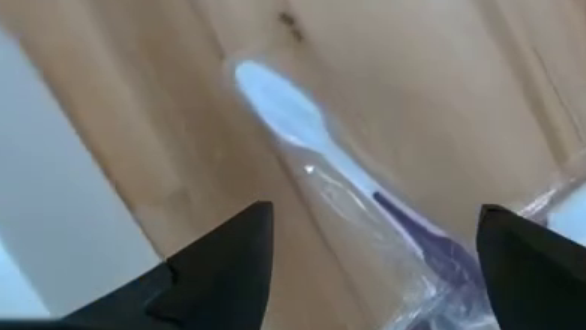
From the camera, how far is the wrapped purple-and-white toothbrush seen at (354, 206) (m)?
Close to 0.16 metres.
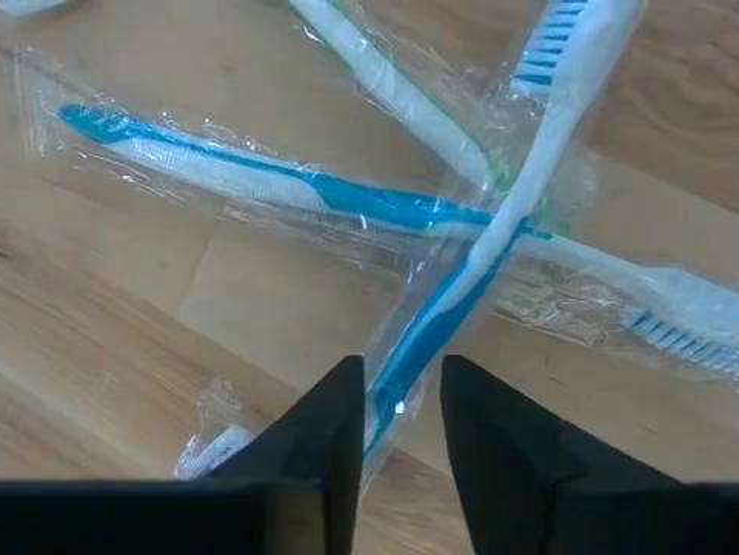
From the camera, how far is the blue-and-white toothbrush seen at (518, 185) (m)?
Close to 0.11 metres.
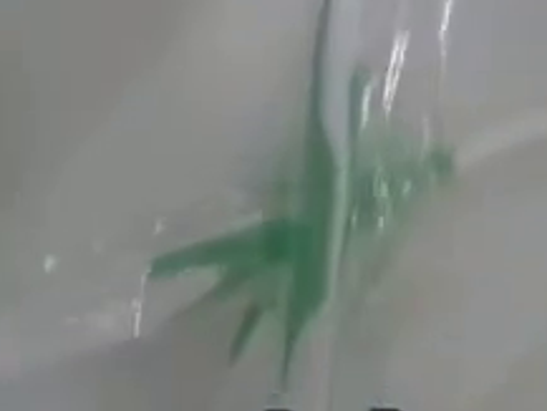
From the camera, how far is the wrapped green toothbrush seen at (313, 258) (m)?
Close to 0.16 metres.
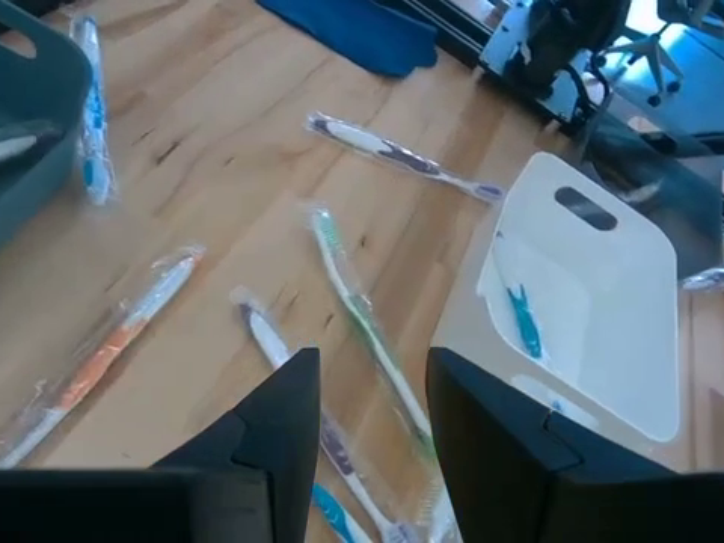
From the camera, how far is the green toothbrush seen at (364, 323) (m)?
Close to 0.33 metres.
